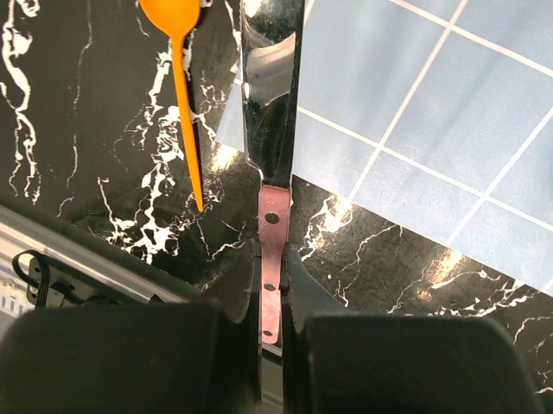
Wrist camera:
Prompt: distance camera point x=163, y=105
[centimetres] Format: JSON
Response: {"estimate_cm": 25.7}

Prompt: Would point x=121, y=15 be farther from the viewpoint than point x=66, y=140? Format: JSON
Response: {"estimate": false}

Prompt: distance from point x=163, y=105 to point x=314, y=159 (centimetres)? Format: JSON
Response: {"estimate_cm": 12.2}

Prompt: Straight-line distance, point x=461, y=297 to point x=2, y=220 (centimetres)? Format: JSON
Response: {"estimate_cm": 44.1}

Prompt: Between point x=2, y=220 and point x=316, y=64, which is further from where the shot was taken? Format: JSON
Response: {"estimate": "point x=2, y=220"}

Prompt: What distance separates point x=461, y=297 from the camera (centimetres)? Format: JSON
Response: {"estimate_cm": 27.5}

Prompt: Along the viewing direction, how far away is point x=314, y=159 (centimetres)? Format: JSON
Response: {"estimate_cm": 25.0}

